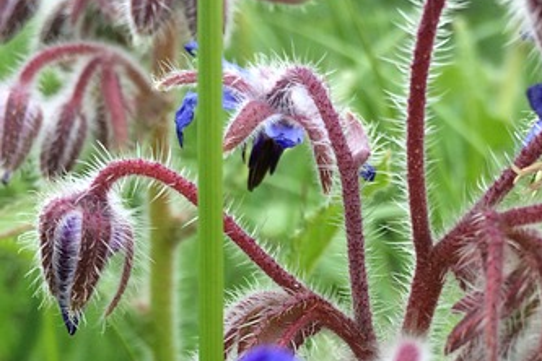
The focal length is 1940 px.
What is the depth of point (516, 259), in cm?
14.8
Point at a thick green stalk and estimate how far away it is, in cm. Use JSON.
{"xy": [168, 303], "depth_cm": 21.3}
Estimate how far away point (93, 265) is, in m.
0.153
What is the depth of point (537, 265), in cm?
14.4
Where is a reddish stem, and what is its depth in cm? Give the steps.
Location: (241, 241)
Edges: (114, 160), (371, 348)
Apparent span = √((371 − 114)² + (348 − 160)²) = 318 px
Physical span ≈ 2.5 cm
Distance = focal length × physical span ÷ apparent span = 1940 × 2.5 ÷ 318 = 15.3 cm
